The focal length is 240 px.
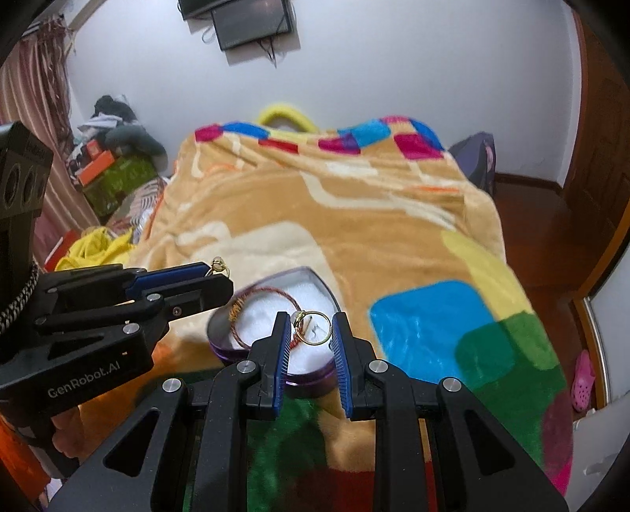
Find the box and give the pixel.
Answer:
[271,315]

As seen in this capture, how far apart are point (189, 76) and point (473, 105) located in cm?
167.3

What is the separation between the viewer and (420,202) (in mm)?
338

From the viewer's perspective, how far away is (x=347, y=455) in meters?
0.11

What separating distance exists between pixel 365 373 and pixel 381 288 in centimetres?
13.7

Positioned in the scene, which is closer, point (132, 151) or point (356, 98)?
point (356, 98)

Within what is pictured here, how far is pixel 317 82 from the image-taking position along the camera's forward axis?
1.05 metres

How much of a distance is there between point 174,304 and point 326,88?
135.8 cm

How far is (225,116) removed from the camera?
1238 mm

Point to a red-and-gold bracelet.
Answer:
(267,293)

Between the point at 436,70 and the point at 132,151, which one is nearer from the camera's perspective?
the point at 436,70

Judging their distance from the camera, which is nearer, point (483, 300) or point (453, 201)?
point (483, 300)

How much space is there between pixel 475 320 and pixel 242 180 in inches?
13.56

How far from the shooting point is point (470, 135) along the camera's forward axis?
1.07 meters

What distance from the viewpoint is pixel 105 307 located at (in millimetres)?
77

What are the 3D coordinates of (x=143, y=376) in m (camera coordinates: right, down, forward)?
(-0.145, 0.103, 0.162)

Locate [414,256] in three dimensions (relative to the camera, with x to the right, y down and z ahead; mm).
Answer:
(104, -4, 220)

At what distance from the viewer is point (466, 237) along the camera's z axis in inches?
9.61

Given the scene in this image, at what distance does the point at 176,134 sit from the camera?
1.33 m
